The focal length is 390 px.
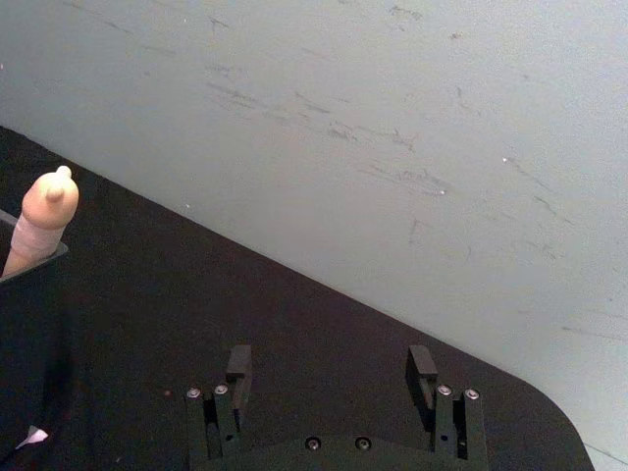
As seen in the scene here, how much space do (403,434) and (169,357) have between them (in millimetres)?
196

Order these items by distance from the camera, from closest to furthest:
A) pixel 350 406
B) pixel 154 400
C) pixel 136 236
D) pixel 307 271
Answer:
pixel 154 400
pixel 350 406
pixel 136 236
pixel 307 271

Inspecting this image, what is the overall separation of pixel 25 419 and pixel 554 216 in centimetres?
43.0

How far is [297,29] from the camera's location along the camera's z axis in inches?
14.52

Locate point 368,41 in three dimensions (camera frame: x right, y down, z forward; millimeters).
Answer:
(52, -180, 355)

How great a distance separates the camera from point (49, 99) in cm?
47.7

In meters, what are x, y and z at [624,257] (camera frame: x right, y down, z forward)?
(0.294, 0.020, 0.359)

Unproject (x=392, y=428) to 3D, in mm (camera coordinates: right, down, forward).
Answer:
(65, 155, 309)

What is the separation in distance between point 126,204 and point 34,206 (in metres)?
0.32

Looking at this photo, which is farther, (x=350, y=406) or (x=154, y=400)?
(x=350, y=406)

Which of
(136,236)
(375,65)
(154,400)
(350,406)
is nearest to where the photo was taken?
(154,400)

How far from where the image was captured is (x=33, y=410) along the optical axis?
20.7 cm

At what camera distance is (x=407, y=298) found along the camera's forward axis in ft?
1.43

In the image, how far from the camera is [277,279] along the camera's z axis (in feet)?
1.38

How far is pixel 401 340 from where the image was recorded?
1.326ft

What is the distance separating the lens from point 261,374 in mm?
311

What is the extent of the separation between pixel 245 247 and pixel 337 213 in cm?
11.5

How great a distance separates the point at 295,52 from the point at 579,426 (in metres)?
0.51

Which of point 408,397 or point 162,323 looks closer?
point 162,323

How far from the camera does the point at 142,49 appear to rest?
42.0 cm

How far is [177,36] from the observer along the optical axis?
0.41 meters

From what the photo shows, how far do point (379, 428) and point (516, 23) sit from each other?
35.1cm

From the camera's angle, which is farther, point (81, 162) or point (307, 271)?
point (81, 162)
